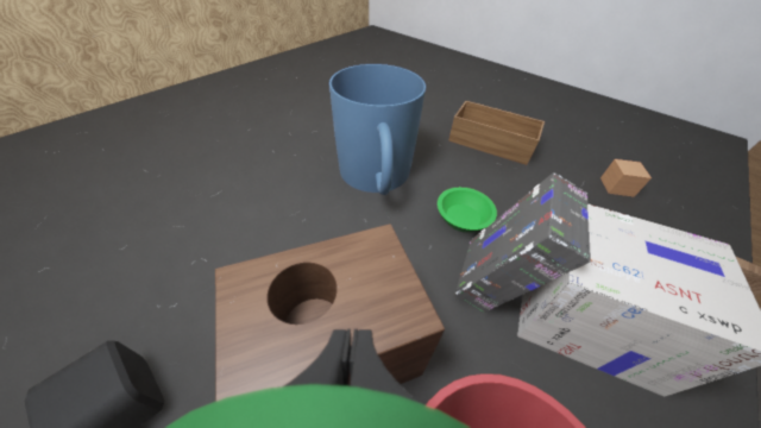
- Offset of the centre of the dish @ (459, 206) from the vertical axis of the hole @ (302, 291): 18.3 cm
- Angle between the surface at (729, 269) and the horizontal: 0 degrees
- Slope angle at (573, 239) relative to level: 19 degrees
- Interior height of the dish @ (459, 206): 1.4 cm
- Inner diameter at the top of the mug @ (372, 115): 8.7 cm
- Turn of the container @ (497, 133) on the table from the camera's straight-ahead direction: 65 degrees
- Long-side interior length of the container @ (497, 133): 10.0 cm
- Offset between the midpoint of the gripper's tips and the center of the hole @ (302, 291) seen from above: 5.0 cm
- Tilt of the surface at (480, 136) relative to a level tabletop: 90 degrees
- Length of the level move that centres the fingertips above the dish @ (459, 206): 19.6 cm
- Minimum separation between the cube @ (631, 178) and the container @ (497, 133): 8.4 cm
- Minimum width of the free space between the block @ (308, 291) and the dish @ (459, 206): 8.5 cm
